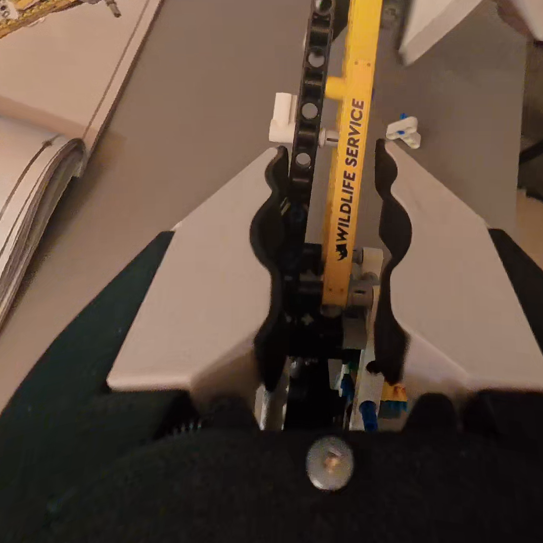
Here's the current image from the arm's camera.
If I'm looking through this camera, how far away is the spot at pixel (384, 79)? Around 26.0 centimeters.
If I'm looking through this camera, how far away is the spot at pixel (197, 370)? Around 7.2 centimeters.
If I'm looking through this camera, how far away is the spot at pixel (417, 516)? Around 5.0 centimeters.
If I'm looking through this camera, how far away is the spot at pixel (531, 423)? Around 5.8 centimeters.
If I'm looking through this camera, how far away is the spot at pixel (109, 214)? Around 21.3 centimeters.
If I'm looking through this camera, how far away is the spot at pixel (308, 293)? Around 12.6 centimeters.
